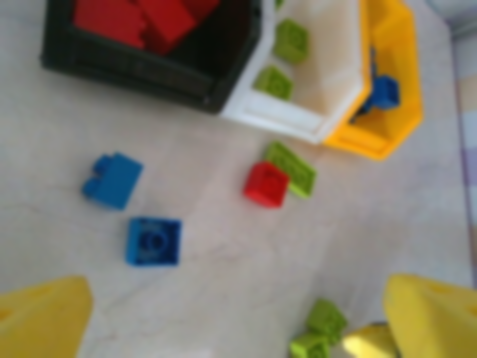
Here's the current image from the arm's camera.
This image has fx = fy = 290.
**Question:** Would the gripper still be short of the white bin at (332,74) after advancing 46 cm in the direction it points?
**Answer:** No.

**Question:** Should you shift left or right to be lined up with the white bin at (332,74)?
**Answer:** Right.

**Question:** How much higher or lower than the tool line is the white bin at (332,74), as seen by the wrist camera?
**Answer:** Up: 4.0 cm.

